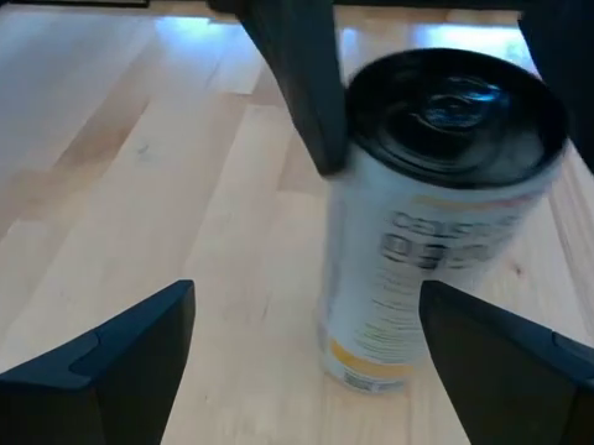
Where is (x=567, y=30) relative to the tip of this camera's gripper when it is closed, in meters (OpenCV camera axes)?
(0.083, -0.081, 0.023)

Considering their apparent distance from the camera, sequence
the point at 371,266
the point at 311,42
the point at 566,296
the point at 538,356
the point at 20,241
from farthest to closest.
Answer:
1. the point at 20,241
2. the point at 566,296
3. the point at 371,266
4. the point at 311,42
5. the point at 538,356

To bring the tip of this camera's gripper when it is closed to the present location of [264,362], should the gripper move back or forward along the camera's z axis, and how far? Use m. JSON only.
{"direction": "forward", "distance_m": 0.106}

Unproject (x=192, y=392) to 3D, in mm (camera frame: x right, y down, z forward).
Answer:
(-55, 89, 205)

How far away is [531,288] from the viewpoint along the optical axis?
24.5cm

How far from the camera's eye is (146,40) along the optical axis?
17.14 inches

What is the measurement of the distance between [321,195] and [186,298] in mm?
206

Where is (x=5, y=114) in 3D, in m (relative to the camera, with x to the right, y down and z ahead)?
(-0.274, -0.102, 0.357)

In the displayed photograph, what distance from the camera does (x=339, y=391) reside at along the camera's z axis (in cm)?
20.7

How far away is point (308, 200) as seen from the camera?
28.8 centimetres

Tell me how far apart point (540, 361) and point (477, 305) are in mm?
22

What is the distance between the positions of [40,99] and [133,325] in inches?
15.48

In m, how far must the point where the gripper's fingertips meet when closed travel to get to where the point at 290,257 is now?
0.148

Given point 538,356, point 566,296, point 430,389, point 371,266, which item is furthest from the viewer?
point 566,296

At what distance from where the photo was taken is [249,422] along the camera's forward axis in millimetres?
197

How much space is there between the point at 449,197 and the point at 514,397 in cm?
4.2

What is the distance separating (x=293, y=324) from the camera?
230 millimetres

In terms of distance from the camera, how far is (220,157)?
0.317 m

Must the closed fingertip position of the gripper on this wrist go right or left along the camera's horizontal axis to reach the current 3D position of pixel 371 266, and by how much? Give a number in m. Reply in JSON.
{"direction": "right", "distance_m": 0.020}

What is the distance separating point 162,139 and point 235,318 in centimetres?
17.9

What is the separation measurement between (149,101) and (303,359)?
0.277m

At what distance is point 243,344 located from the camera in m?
0.222

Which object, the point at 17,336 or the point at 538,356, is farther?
the point at 17,336

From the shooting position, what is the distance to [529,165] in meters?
0.094

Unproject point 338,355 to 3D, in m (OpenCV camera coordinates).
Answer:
(0.018, 0.060, 0.181)

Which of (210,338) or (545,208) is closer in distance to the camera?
(210,338)

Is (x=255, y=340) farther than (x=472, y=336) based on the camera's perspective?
Yes
